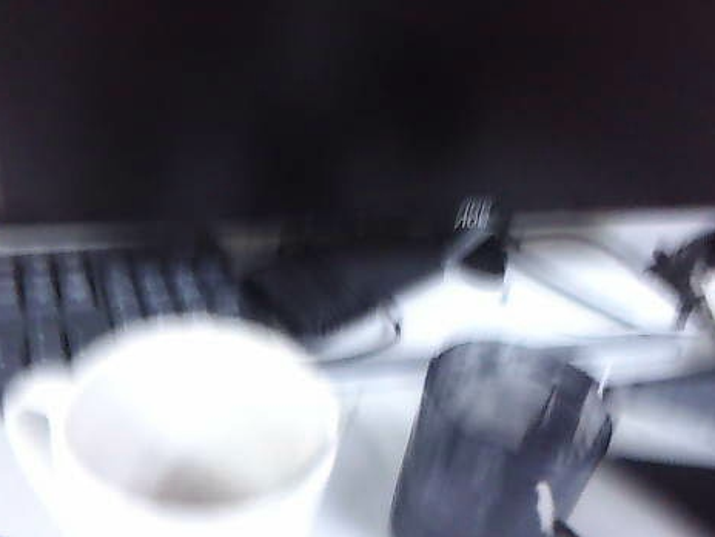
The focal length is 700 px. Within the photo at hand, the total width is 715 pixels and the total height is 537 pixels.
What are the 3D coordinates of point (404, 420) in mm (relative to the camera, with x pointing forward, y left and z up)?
(406, -27, -88)

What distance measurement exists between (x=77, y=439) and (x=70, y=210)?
174mm

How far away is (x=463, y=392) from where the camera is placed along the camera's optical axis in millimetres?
300

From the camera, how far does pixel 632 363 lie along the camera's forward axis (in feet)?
1.621

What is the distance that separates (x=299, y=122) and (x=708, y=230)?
0.499 metres

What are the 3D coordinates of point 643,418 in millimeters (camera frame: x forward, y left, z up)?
(291, -118, -62)

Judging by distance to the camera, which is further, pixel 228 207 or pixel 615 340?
pixel 615 340

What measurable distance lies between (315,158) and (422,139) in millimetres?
64

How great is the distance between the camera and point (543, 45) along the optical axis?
389mm

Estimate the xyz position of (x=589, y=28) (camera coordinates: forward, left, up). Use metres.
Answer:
(0.393, -0.128, 0.133)

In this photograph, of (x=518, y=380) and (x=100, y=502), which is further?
(x=518, y=380)

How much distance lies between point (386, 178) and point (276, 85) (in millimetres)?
88

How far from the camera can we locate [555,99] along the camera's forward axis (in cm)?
41.3

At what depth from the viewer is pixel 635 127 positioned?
44.7 centimetres

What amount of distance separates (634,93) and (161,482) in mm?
349

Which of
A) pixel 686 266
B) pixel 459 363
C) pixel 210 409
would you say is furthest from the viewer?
pixel 686 266

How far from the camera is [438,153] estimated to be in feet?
1.337

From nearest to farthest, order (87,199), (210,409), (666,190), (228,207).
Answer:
(210,409), (87,199), (228,207), (666,190)

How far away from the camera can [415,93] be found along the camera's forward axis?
1.241ft

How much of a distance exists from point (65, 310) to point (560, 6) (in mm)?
321

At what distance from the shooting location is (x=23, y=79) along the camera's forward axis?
1.011 ft

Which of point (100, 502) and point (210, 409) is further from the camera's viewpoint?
point (210, 409)

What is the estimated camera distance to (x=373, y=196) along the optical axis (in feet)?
1.346
